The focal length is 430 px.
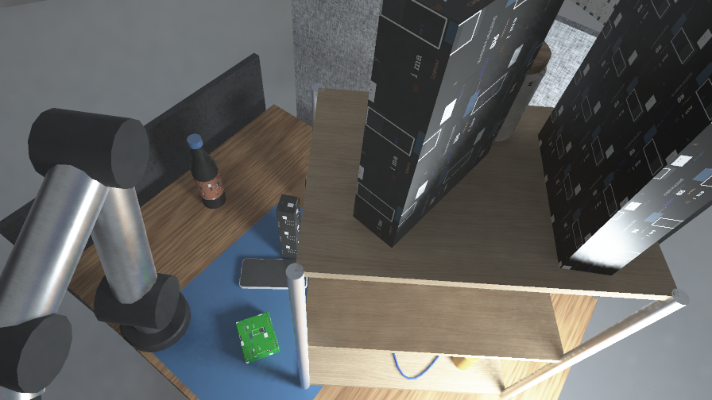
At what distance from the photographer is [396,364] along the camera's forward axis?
909mm

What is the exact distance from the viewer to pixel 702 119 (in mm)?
300

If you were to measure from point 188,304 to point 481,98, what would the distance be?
0.815 metres

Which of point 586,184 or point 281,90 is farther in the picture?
point 281,90

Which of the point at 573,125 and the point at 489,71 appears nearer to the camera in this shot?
the point at 489,71

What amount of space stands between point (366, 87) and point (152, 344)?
2.719 ft

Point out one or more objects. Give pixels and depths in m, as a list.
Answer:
- bottle (206, 174): 1.000 m
- phone (265, 274): 1.012 m
- box (257, 337): 0.909 m

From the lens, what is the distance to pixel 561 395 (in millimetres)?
1753

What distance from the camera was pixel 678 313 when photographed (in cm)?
200.2

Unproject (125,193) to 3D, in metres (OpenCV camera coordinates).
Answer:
(-0.354, -0.010, 0.664)

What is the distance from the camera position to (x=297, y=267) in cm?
45.1

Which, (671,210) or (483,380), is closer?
(671,210)

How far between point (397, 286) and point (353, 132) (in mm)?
296

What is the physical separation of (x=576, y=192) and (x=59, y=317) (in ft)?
2.266

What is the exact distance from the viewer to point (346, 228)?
0.483 meters

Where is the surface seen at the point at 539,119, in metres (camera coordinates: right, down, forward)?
(0.258, -0.114, 0.610)

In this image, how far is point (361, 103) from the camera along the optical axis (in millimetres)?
600

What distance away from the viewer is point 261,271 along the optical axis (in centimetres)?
101.5
